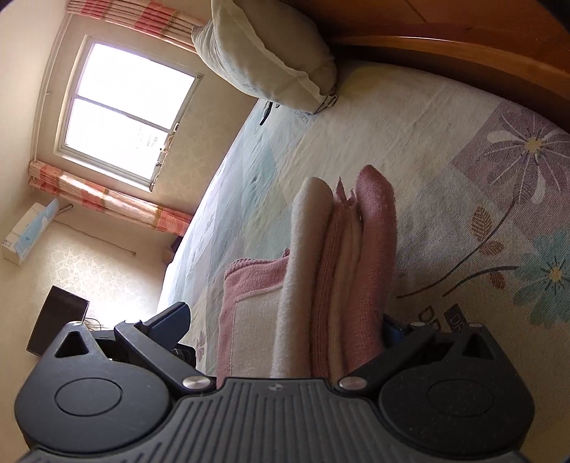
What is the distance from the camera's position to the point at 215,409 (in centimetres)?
5.1

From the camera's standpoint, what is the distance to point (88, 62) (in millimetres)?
1827

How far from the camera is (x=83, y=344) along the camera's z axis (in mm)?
68

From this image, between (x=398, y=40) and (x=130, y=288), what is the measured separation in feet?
9.859

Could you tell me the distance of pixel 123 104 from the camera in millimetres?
2242

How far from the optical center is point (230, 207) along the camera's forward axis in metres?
0.841

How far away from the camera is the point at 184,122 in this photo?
2.385m

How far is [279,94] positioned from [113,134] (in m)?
2.769

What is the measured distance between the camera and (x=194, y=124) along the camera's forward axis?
2.396 meters

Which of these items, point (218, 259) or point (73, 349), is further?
point (218, 259)

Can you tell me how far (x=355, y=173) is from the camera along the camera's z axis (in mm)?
332

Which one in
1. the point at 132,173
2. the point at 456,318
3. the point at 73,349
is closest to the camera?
the point at 73,349

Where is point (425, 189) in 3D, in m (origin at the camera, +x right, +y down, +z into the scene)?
(0.141, -0.051, 0.221)

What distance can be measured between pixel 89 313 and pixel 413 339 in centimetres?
277.6

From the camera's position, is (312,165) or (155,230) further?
(155,230)

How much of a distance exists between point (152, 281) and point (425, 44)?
3.131m

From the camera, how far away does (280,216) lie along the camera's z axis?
49.1cm

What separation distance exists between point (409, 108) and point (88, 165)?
3365 millimetres

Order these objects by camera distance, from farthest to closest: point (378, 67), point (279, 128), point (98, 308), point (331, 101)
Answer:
point (98, 308)
point (279, 128)
point (331, 101)
point (378, 67)

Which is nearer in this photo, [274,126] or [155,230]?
[274,126]

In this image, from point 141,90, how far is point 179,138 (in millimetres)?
721

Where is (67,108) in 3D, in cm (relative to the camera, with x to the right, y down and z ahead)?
(-240.7, -155.6, 204.1)

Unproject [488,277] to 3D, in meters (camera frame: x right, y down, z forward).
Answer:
(0.150, 0.024, 0.143)
